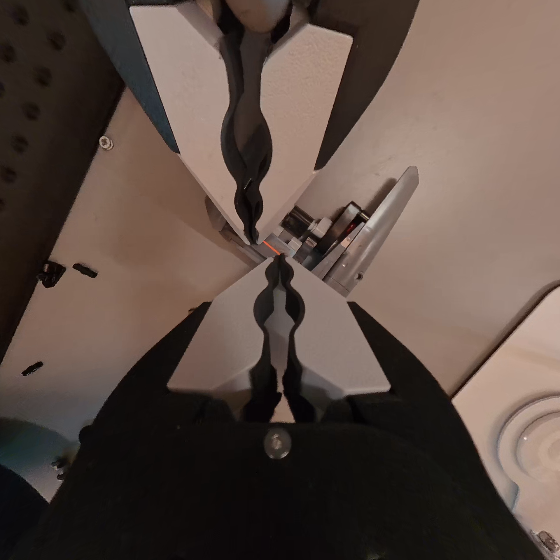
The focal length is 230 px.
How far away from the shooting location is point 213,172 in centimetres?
10.2

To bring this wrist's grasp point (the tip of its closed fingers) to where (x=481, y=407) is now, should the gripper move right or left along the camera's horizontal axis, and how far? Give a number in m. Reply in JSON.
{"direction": "right", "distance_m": 0.157}

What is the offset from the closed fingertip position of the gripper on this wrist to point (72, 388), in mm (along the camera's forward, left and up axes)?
(48, 177, -107)

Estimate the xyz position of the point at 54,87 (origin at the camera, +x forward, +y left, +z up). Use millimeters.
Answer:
(142, 136, 117)

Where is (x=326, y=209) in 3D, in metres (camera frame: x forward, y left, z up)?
(0.169, -0.033, 0.051)

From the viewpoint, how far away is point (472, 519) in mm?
40

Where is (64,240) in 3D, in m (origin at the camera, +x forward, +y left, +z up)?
(0.179, 0.165, 0.030)

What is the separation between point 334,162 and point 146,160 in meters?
0.133

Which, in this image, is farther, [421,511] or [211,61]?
[211,61]

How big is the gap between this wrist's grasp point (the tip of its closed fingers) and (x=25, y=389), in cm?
24.9

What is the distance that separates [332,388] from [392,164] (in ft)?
0.521

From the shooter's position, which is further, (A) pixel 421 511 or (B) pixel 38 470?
(B) pixel 38 470

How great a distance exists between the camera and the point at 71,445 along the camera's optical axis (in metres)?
0.209

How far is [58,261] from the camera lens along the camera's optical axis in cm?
18.2

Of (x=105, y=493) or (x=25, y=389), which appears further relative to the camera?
(x=25, y=389)

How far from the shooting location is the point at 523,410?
17.8 cm

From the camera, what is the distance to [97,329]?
0.191 m

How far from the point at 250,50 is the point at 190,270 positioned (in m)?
0.152

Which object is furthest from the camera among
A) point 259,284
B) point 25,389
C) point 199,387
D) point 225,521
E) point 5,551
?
point 25,389

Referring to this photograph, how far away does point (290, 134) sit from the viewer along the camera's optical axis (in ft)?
0.285

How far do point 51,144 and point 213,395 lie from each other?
19.5 centimetres

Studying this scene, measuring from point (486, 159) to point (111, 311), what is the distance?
29.5 centimetres

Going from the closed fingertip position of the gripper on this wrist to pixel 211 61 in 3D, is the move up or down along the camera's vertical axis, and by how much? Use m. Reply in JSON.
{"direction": "up", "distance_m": 0.052}

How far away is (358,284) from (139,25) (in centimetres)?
16.6

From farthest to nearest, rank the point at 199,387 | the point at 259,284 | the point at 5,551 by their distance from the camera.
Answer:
1. the point at 5,551
2. the point at 259,284
3. the point at 199,387

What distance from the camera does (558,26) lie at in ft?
0.471

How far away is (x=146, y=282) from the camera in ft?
0.599
